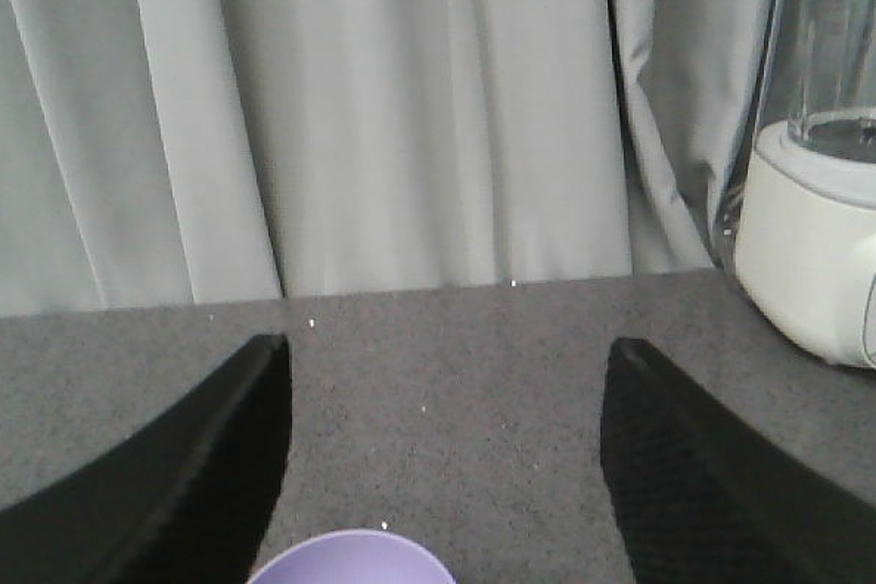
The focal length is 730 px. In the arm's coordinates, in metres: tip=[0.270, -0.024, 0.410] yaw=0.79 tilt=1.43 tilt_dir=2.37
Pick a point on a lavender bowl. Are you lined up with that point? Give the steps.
Lavender bowl: at (345, 555)
Where the gripper would land if lowered straight down: below the picture
Offset right in the picture ≈ -0.072 m
Offset up in the picture ≈ 0.195 m
Picture right, in the arm's axes = (cos(yaw), sin(yaw)) = (cos(0.79), sin(0.79)) = (0.704, 0.710)
Picture up, in the arm's axes = (-sin(yaw), cos(yaw)) = (-0.710, 0.704)
Move = offset right · picture right + offset up · picture up = -0.072 · (0.704, 0.710) + 0.195 · (-0.710, 0.704) = (-0.189, 0.086) m
Goal = tip + move = (0.270, -0.024) + (-0.189, 0.086) = (0.081, 0.062) m
Length of the move = √((-0.189)² + 0.086²) = 0.208 m
Lined up (within 0.02 m)? 0.208 ≥ 0.02, so no
